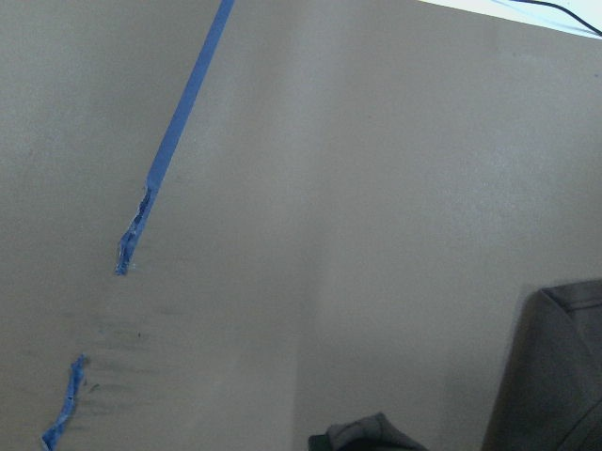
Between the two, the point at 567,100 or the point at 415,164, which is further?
the point at 567,100

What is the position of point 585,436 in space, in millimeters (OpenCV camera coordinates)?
(148, 109, 226)

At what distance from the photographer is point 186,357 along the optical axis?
0.764 feet

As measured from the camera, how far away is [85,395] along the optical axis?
0.223 m

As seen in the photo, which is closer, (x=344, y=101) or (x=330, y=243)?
(x=330, y=243)

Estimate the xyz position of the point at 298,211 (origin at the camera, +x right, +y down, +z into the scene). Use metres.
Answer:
(-0.002, -0.010, 0.267)

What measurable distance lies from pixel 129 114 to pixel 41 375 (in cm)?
16.5

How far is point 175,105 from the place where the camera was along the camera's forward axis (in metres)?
0.292

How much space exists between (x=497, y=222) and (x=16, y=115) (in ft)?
1.034

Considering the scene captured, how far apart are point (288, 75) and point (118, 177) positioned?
133mm

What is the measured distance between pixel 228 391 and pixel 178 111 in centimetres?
17.9

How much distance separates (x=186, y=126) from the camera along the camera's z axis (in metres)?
0.286

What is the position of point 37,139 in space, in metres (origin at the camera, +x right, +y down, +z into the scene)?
(-0.168, -0.056, 0.278)

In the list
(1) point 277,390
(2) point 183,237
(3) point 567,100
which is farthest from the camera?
(3) point 567,100

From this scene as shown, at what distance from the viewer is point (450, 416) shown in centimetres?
22.8

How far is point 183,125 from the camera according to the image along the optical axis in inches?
11.27

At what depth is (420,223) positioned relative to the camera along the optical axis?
0.881ft

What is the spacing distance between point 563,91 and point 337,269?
21.4cm

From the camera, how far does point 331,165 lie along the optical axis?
0.280m

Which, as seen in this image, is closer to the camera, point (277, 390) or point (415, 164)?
point (277, 390)

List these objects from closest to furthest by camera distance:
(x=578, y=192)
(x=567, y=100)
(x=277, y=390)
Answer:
(x=277, y=390), (x=578, y=192), (x=567, y=100)

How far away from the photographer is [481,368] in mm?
238

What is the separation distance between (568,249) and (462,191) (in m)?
0.072
